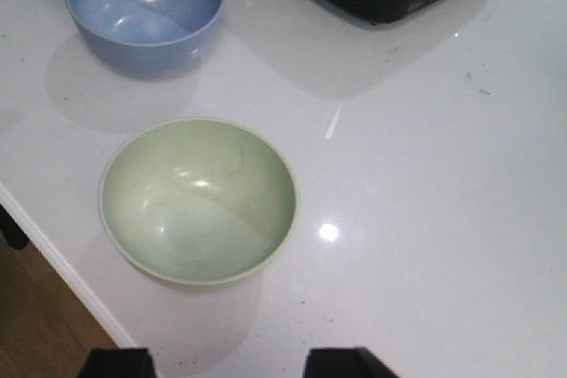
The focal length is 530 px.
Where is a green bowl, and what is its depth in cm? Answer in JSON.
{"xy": [200, 198], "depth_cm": 40.2}
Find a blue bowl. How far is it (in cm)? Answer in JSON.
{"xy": [140, 35], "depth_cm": 50.2}
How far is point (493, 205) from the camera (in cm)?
43.8
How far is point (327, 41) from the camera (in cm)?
52.0
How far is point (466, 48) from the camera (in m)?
0.527
